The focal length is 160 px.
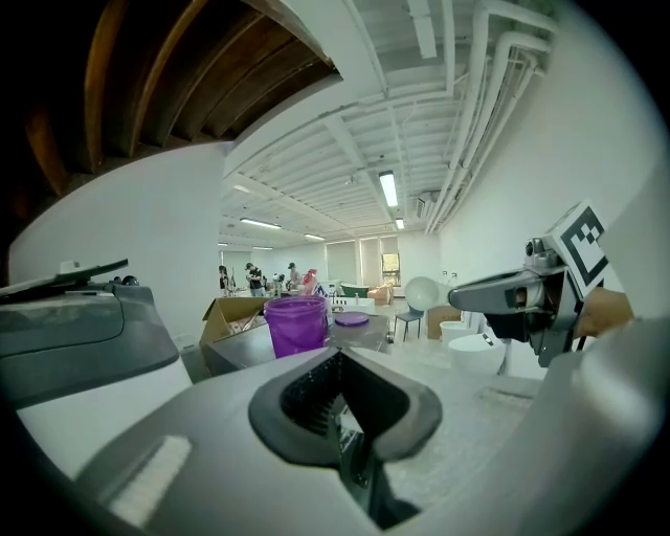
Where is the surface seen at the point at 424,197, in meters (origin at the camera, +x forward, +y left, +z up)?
(2.802, -1.783, 1.477)

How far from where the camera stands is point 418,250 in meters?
4.158

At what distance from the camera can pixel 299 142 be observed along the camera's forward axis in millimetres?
1561

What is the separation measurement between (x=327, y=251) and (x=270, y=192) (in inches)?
98.54

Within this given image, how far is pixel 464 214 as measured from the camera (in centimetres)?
238.4

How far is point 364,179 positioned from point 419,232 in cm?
279.6

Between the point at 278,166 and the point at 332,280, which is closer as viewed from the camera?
the point at 278,166

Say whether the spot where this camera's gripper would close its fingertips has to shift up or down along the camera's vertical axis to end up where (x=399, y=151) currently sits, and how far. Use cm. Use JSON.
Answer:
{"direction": "up", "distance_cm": 137.5}

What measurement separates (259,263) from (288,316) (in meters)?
4.923

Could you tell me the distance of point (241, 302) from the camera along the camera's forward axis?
1.040 m

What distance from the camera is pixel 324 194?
2.972 metres

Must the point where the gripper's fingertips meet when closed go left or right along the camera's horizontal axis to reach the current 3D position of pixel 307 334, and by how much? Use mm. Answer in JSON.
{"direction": "left", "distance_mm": 75}

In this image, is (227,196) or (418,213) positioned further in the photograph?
(418,213)

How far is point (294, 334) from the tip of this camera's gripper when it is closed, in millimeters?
262

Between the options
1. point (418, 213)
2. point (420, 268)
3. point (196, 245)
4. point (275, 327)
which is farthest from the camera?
point (420, 268)

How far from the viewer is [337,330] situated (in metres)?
0.608

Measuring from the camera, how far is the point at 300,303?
479 millimetres

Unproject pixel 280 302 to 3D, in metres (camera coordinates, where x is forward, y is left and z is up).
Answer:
(0.452, 0.168, -0.095)

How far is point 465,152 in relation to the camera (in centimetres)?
121.6

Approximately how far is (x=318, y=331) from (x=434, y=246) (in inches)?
184.13

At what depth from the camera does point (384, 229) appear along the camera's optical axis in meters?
4.325

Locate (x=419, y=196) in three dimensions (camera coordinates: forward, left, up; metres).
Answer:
(2.885, -1.712, 1.530)

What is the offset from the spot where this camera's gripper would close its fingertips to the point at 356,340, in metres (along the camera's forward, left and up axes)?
(0.392, -0.059, -0.183)

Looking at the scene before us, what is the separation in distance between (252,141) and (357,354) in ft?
6.144

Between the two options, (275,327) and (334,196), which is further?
(334,196)

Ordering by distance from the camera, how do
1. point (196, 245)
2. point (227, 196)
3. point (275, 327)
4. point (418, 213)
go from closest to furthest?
1. point (275, 327)
2. point (196, 245)
3. point (227, 196)
4. point (418, 213)

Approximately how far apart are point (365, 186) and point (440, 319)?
8.944 feet
